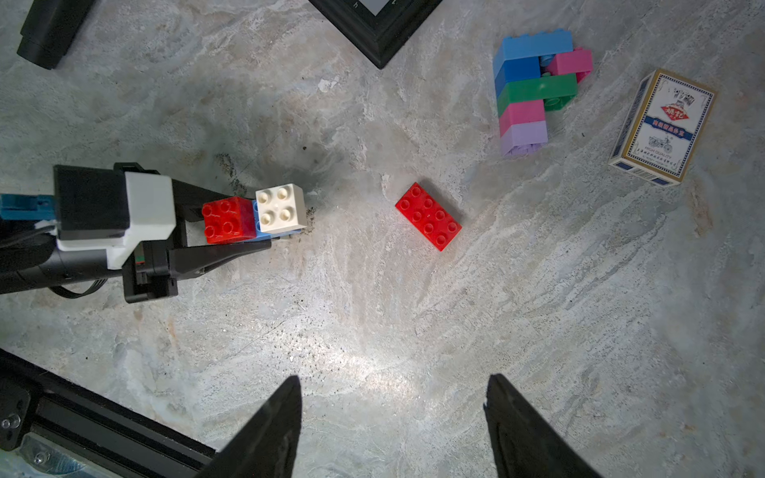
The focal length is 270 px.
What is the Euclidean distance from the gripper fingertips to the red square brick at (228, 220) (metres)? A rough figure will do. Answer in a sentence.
From the end effector fingertips to the red square brick at (228, 220) it is 0.20m.
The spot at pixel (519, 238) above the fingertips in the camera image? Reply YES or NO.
YES.
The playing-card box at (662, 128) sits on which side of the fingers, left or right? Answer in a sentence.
Relative to the end effector, the playing-card box at (662, 128) falls on the right.
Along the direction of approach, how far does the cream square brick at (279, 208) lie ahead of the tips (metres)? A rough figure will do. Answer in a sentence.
Along the gripper's pointing direction, the cream square brick at (279, 208) lies ahead of the fingertips by 0.15m.
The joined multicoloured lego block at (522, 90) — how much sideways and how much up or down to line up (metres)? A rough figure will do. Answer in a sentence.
In the wrist camera view, aligning the jaws with the joined multicoloured lego block at (522, 90) takes a move of 0.12m right and 0.09m up.
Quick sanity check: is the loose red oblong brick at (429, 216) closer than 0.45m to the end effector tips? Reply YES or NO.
YES
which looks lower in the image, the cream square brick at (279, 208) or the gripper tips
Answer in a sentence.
The gripper tips are lower in the image.
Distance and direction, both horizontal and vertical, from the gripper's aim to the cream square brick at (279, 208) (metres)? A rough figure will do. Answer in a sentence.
To face the cream square brick at (279, 208) head-on, the hand should translate 0.10m left and 0.00m up.
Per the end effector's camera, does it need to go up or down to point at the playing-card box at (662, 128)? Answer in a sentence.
To face the playing-card box at (662, 128) head-on, the arm should shift in its camera frame up.
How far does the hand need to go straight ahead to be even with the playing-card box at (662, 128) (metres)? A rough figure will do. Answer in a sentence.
The gripper's remaining advance to be level with the playing-card box at (662, 128) is 0.21m.
